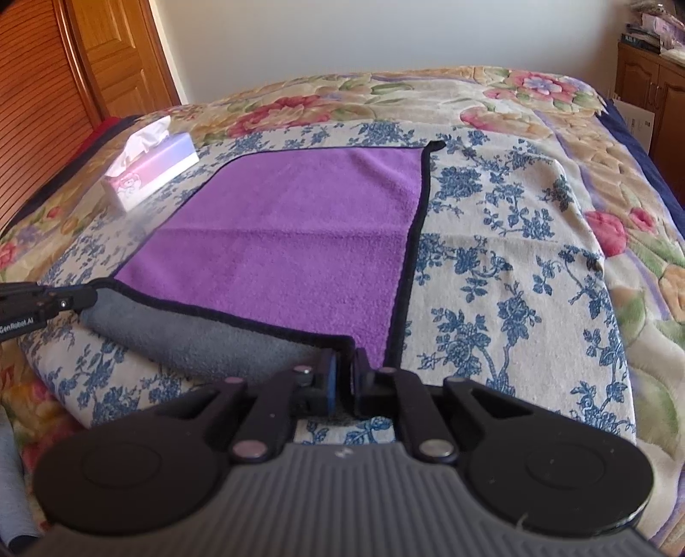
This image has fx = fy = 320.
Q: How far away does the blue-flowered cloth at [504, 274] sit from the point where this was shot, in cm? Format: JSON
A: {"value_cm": 20.2}
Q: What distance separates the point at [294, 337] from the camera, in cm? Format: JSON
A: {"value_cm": 17.2}
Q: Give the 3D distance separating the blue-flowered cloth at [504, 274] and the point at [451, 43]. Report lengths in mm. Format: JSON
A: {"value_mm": 1457}
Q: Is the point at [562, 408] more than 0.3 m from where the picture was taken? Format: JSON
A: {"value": false}
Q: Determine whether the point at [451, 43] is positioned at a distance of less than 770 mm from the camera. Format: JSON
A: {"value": false}
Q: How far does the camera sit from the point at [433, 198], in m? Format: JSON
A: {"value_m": 0.280}
